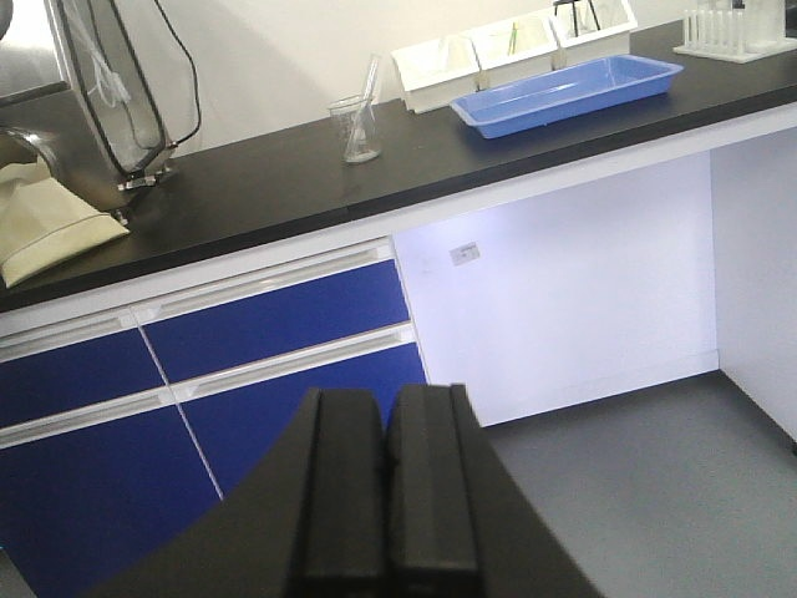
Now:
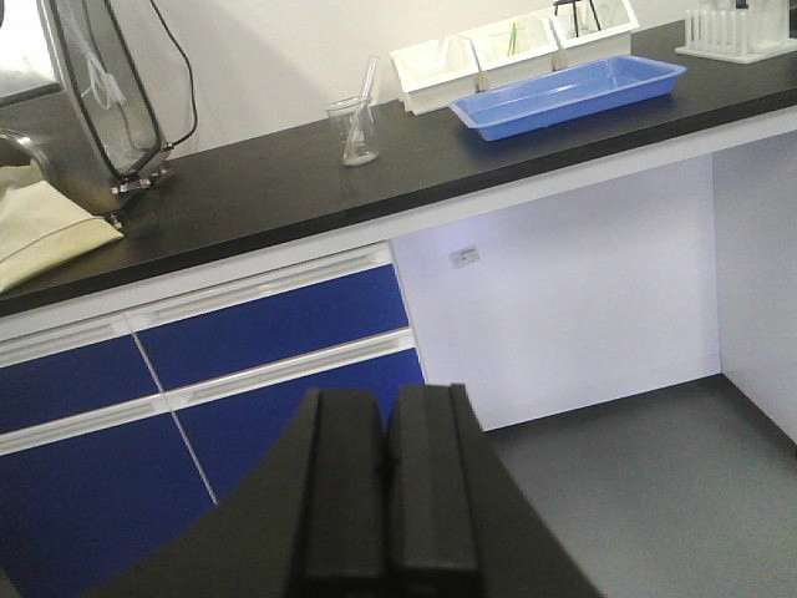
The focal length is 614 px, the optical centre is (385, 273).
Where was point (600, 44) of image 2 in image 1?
[599, 43]
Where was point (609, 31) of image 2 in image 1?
[608, 31]
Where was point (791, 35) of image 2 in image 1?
[787, 34]
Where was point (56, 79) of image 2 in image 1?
[63, 77]
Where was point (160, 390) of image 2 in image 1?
[165, 383]
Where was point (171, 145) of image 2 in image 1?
[175, 143]
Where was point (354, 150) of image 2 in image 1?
[356, 147]
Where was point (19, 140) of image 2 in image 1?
[26, 137]
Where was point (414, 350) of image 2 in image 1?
[415, 344]
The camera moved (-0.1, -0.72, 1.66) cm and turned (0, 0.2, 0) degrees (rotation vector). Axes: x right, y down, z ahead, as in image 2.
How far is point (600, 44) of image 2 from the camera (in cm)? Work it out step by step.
Match in image 1: (599, 43)
Lens distortion: small
With the camera's turn undone = (599, 43) rotated by (0, -0.2, 0) degrees = (597, 43)
Parallax in x = 597 − 600 = -3 px, too small to triangulate
Estimated depth ≈ 122.3 cm
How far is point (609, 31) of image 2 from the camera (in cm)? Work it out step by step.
Match in image 1: (608, 31)
Lens distortion: small
With the camera's turn undone = (608, 31) rotated by (0, -0.2, 0) degrees = (606, 31)
Parallax in x = 606 − 609 = -3 px, too small to triangulate
Estimated depth ≈ 120.3 cm
